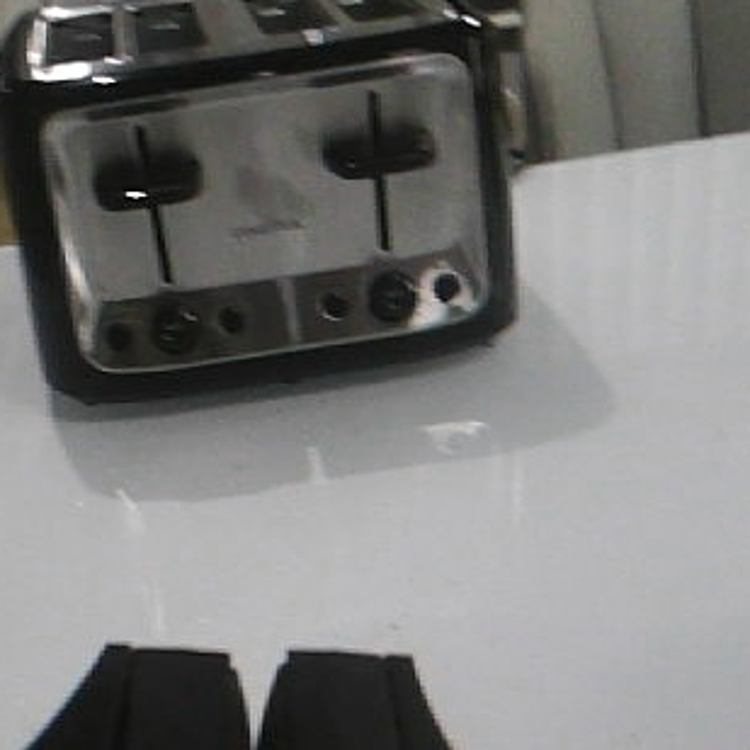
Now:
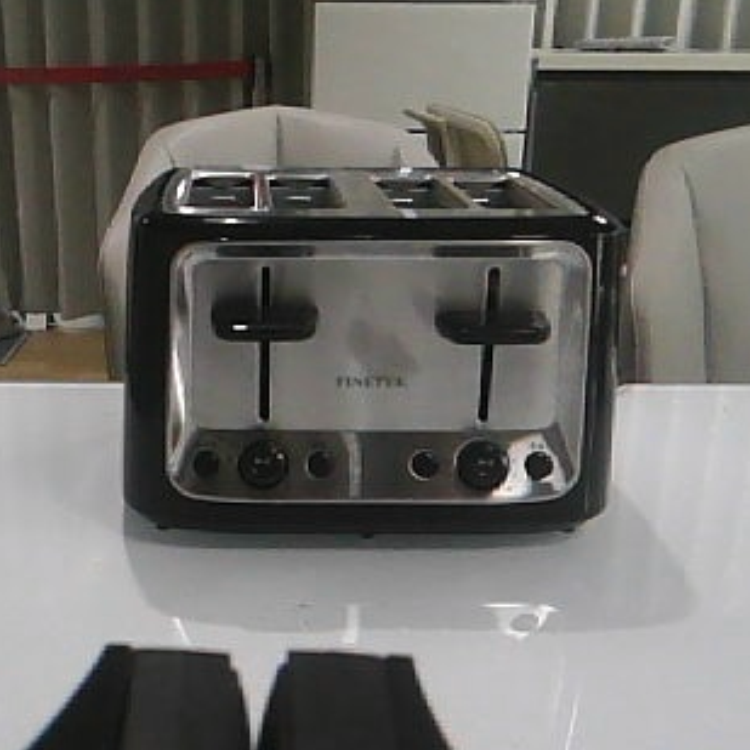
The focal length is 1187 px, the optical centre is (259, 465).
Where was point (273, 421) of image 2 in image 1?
[177, 283]
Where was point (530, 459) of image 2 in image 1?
[438, 283]
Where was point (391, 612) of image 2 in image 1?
[328, 457]
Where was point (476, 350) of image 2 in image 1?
[367, 182]
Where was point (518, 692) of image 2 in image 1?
[448, 524]
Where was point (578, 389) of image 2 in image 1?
[475, 204]
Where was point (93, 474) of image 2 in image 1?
[10, 353]
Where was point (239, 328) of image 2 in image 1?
[123, 195]
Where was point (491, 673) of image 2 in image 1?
[421, 507]
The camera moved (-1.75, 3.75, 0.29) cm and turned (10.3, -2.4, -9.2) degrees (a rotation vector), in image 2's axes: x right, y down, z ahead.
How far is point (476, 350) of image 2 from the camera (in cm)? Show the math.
Match in image 1: (367, 182)
Lens distortion: small
Without the rotation = (367, 182) rotated by (-10.3, 2.4, 9.2) degrees = (440, 423)
Parallax in y = 423 - 350 = 73 px
Pixels from centre = 423 - 465 = -42 px
Depth = (focal length · move down - pixels from centre · move ahead) / parallax = (1187 · 3.75 - (-42) · 0.29) / 73 = (4451.25 - (-12.18)) / 73 = 4463.43 / 73 = 61.1 cm
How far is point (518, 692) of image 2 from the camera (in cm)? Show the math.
Match in image 1: (448, 524)
Lens distortion: small
Without the rotation = (448, 524) rotated by (-10.3, 2.4, 9.2) degrees = (475, 778)
Parallax in y = 778 - 692 = 86 px
Pixels from centre = 778 - 465 = 313 px
Depth = (focal length · move down - pixels from centre · move ahead) / parallax = (1187 · 3.75 - 313 · 0.29) / 86 = (4451.25 - 90.77) / 86 = 4360.48 / 86 = 50.7 cm
